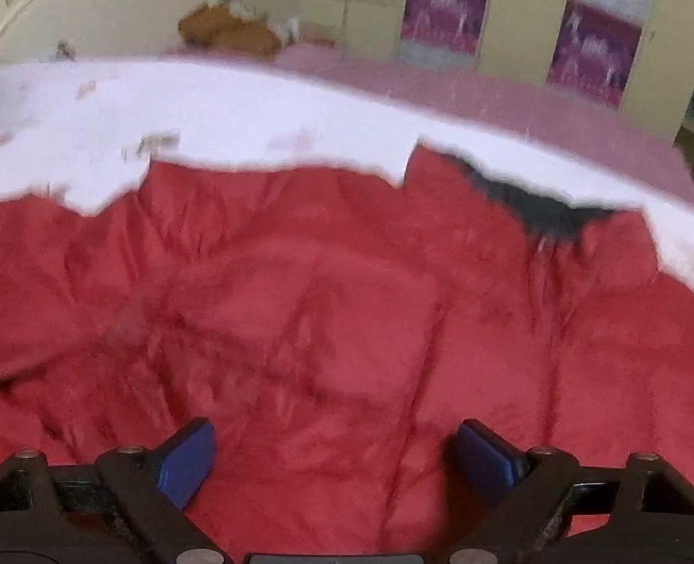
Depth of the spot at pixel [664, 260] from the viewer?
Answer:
31.7 centimetres
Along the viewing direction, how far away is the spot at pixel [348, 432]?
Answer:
16.5 centimetres
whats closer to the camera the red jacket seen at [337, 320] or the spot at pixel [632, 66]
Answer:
the red jacket seen at [337, 320]
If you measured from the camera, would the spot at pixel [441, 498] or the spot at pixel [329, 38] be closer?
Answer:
the spot at pixel [441, 498]
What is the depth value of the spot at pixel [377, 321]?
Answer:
20.1 centimetres
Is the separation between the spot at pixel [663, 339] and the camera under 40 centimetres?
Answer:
yes
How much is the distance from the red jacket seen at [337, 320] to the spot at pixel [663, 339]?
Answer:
18.9 centimetres
